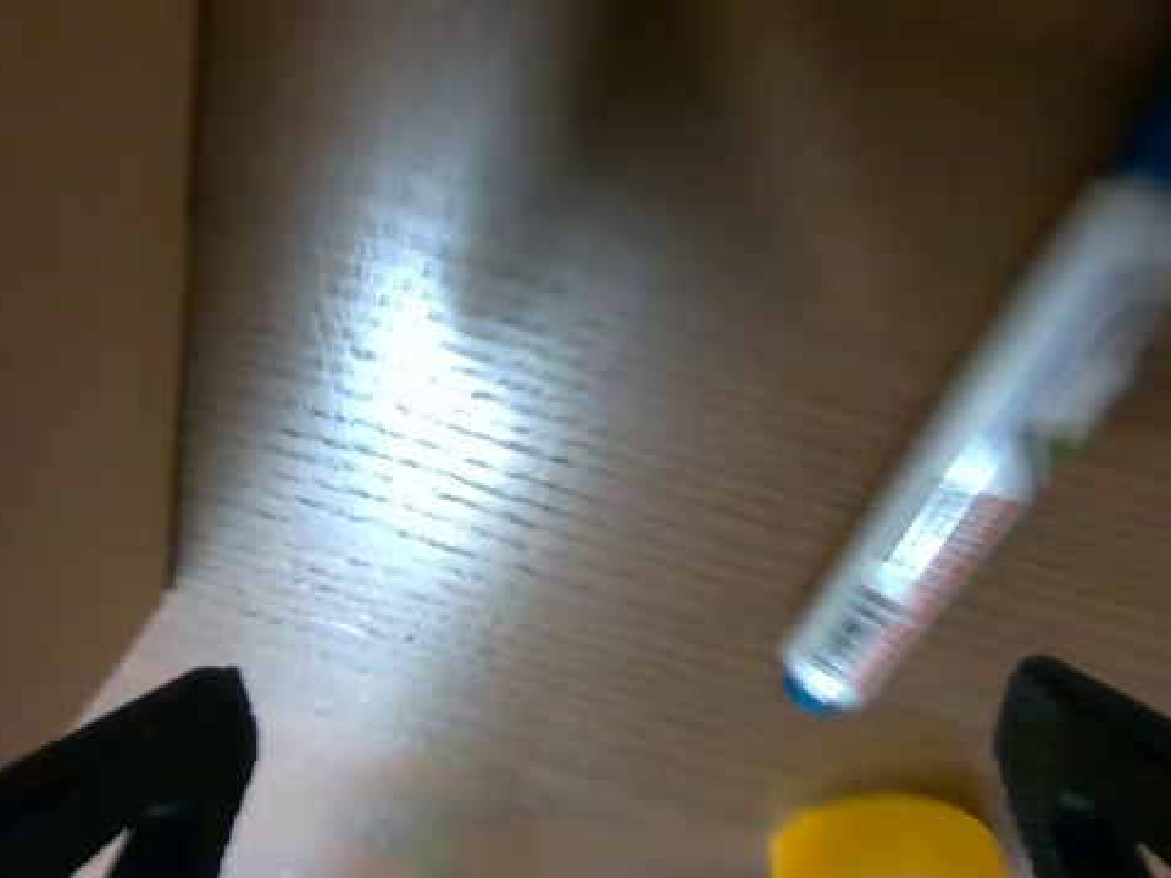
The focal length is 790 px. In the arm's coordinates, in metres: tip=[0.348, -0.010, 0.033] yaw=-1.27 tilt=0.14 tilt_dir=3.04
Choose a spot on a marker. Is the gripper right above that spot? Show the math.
Marker: pixel (1155, 230)
Spot straight below the gripper: (636, 490)
Error right in the picture ≈ 0.061 m
Error up in the picture ≈ 0.051 m
Picture right, in the arm's axes = (cos(yaw), sin(yaw)) = (cos(-1.27), sin(-1.27)) = (0.296, -0.955)
Picture up, in the arm's axes = (-sin(yaw), cos(yaw)) = (0.955, 0.296)
Move = error right × picture right + error up × picture up = 0.061 × (0.296, -0.955) + 0.051 × (0.955, 0.296) = (0.067, -0.043) m
New position = tip + move = (0.348, -0.010) + (0.067, -0.043) = (0.415, -0.053) m
Length of the move = √(0.067² + (-0.043)²) = 0.080 m
Lined up (within 0.02 m)? 0.080 ≥ 0.02, so no
